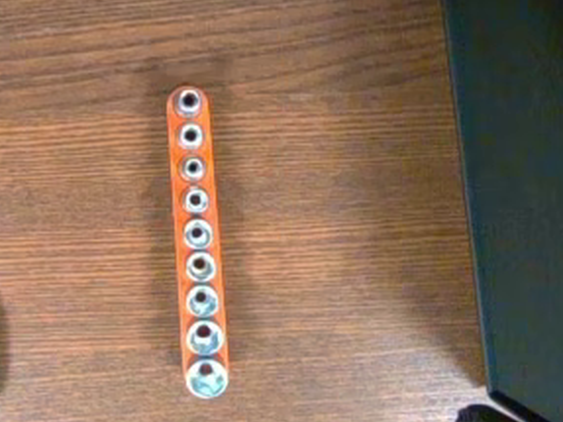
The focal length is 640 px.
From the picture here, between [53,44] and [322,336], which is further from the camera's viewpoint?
[322,336]

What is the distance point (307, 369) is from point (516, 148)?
11.6 cm

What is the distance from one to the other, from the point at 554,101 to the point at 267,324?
13.0 centimetres

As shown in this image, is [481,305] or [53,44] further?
[481,305]

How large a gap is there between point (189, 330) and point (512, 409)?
12.9 centimetres

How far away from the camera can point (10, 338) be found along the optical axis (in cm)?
24.9

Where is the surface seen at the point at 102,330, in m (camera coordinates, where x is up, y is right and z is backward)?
(-0.050, -0.074, -0.256)

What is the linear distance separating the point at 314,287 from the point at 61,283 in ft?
0.342

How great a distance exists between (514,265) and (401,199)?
0.049 metres

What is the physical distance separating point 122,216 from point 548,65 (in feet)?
0.519

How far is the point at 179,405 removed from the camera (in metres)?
0.263

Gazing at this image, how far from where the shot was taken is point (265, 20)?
26.1cm

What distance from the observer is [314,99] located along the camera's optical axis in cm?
26.6

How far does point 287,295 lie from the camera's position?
0.268 meters

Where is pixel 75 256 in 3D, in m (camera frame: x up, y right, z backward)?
(-0.019, -0.085, -0.252)

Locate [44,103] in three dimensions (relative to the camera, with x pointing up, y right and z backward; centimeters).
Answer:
(4.4, -9.6, -24.7)

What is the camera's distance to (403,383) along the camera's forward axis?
0.278 meters

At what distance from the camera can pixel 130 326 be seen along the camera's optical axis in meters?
0.258

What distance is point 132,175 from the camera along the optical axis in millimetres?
255

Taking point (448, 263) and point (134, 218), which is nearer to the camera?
point (134, 218)

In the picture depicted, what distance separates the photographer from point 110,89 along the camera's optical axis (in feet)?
0.825
